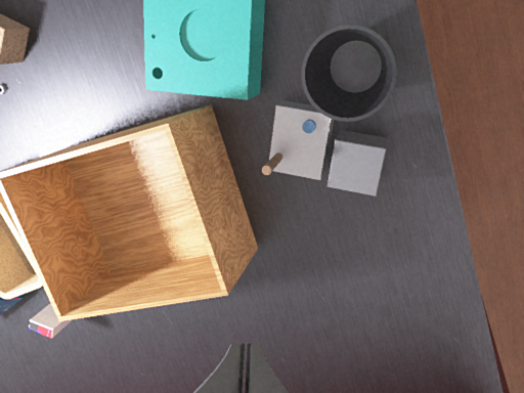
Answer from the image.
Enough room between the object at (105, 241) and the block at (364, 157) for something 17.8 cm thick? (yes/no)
no
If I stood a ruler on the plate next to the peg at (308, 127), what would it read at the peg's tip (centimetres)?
0.6 cm
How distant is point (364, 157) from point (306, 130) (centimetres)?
6.0 cm
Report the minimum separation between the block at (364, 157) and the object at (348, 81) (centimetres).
2.8 cm
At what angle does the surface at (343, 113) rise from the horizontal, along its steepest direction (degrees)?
80 degrees
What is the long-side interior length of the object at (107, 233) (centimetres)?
19.1 cm
